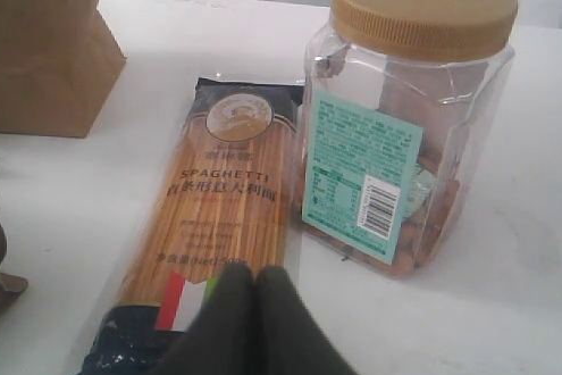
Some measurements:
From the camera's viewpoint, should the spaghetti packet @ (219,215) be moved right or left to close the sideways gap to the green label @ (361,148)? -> right
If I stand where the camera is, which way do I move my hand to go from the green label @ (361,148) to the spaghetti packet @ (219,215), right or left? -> left
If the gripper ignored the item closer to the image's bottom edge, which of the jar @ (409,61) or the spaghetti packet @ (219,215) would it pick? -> the jar
